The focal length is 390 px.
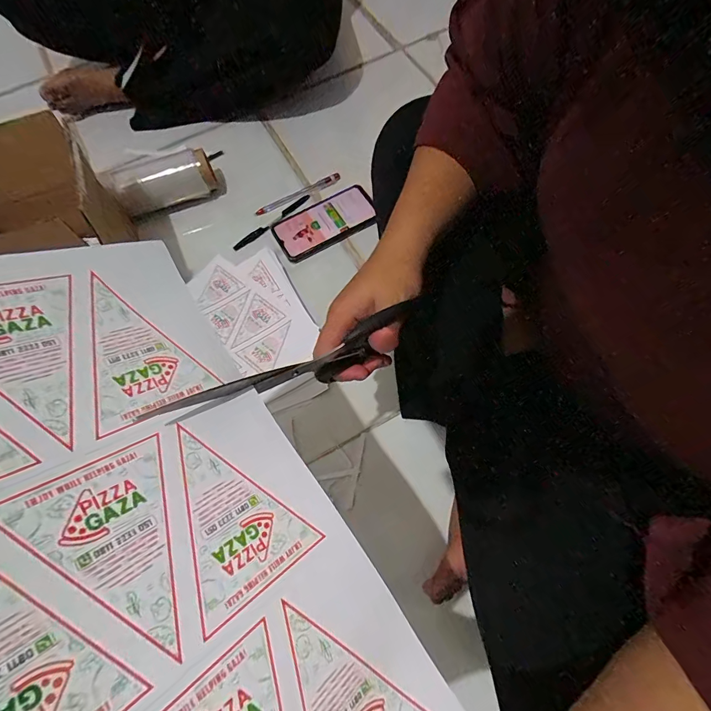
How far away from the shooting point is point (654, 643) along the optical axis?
0.681 feet

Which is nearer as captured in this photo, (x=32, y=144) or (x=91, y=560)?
(x=91, y=560)

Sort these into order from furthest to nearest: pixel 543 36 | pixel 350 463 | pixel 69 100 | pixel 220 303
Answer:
pixel 69 100, pixel 220 303, pixel 350 463, pixel 543 36

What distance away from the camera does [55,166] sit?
51.5 cm

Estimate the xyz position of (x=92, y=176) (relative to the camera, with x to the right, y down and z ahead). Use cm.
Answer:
(-36.5, -24.8, 53.5)

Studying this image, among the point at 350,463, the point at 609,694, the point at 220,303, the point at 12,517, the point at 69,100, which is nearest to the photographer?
the point at 12,517

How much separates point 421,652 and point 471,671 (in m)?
0.290

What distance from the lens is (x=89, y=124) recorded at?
0.730m

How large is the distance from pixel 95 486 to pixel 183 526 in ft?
0.127

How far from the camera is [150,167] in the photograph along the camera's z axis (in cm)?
59.2

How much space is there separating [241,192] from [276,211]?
122mm

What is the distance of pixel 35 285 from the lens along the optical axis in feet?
0.595

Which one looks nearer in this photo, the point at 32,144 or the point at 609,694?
the point at 609,694

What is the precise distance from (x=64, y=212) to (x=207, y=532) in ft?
2.016

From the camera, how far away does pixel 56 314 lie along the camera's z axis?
0.181m

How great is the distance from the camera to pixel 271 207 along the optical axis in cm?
62.2

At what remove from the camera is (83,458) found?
0.160m

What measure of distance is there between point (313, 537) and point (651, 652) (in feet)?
0.621

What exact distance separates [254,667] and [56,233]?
677mm

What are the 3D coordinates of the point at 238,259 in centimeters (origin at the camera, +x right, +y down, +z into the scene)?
(-18.0, -14.7, 59.2)

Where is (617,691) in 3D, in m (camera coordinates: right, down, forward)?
(0.129, 0.166, 0.191)

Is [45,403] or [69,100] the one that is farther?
[69,100]

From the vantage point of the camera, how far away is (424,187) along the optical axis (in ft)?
1.018
